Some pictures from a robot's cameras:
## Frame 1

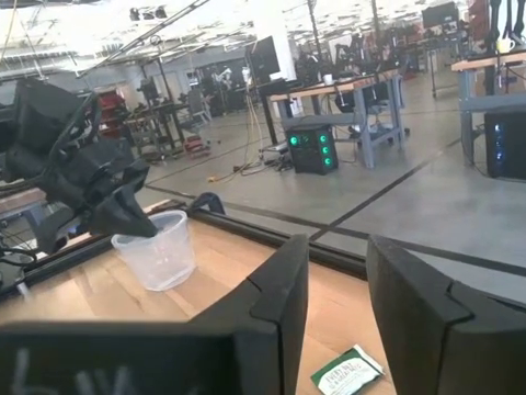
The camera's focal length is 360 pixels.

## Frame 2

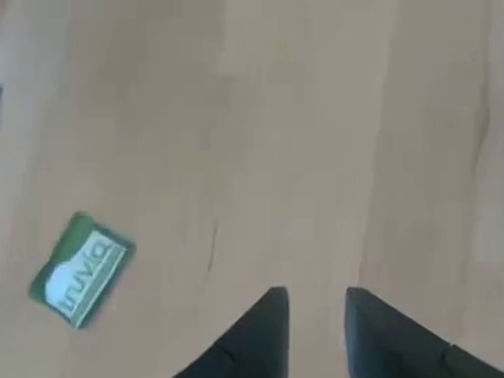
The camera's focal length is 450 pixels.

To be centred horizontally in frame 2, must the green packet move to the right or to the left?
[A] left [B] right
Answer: [B]
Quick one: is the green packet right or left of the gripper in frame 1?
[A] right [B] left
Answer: [A]
